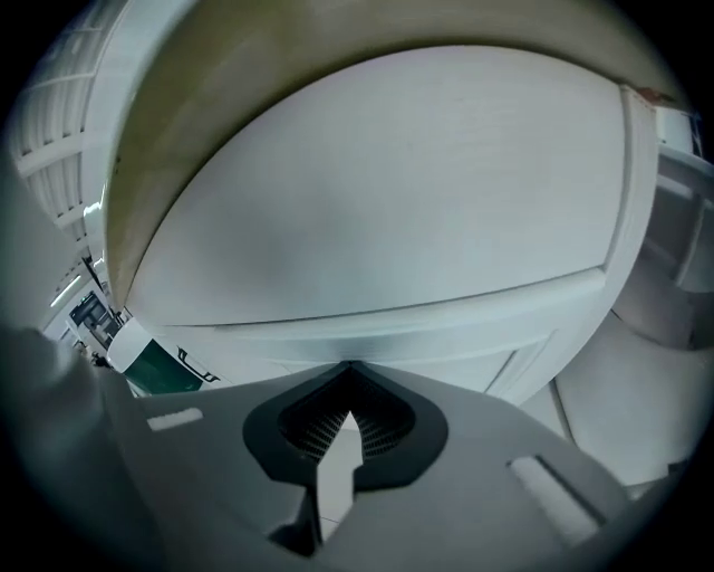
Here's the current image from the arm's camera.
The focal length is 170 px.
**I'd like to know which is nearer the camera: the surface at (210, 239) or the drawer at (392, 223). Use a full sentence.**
Between the surface at (210, 239) and the drawer at (392, 223), the lens is nearest to the drawer at (392, 223).

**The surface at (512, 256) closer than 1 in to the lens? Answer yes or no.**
no

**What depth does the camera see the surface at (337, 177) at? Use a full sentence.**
The surface at (337, 177) appears at a camera distance of 54 mm.

